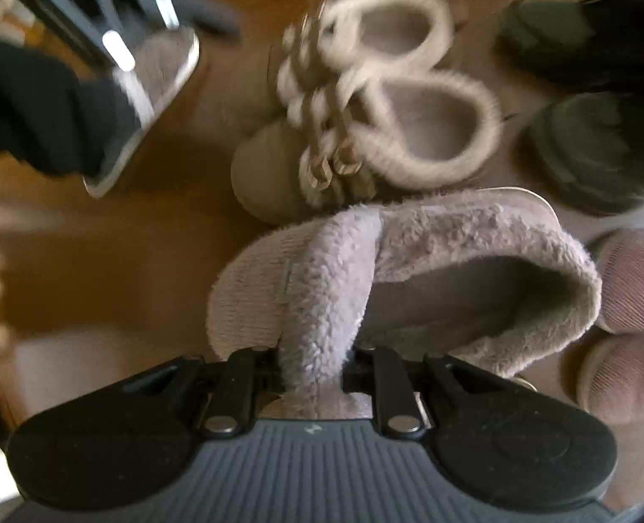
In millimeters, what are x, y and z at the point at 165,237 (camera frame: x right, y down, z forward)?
(-167, -26, 303)

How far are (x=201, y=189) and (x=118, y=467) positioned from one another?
11.26 inches

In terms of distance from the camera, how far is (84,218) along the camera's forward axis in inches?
13.88

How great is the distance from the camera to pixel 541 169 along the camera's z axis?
0.676 feet

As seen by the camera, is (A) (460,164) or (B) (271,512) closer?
(B) (271,512)

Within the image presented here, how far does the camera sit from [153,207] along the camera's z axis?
1.009 ft

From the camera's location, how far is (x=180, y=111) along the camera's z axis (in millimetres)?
298

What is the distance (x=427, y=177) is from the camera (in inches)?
5.81

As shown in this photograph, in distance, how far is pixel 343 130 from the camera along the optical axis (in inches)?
6.08

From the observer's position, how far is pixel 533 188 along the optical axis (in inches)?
8.24

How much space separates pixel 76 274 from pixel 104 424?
0.446m

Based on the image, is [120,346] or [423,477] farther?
[120,346]

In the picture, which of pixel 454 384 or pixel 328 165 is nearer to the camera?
pixel 454 384

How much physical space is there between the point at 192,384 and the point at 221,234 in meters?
0.226

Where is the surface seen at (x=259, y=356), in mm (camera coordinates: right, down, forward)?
(-19, 30, 91)

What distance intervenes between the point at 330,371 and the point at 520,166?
234mm

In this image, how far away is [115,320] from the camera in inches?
12.94
